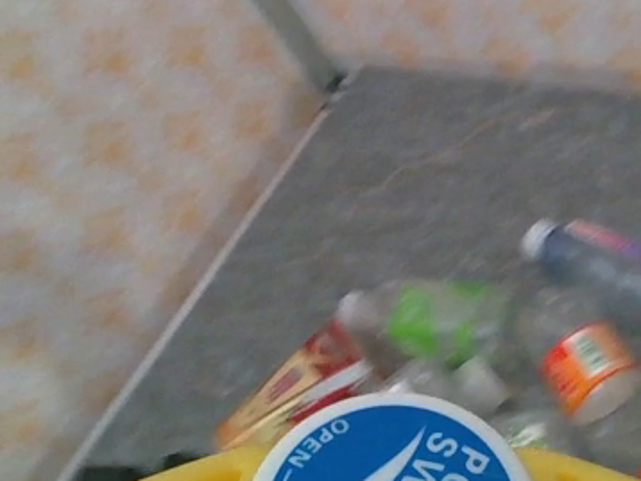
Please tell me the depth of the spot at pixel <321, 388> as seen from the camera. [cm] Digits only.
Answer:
55.3
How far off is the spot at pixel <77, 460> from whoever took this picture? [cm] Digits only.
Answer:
74.9
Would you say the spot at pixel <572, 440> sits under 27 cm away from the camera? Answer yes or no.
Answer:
No.
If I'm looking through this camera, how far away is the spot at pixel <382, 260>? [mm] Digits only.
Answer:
679
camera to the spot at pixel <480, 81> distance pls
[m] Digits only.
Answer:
0.748
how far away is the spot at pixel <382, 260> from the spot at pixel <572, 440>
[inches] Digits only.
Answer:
11.1
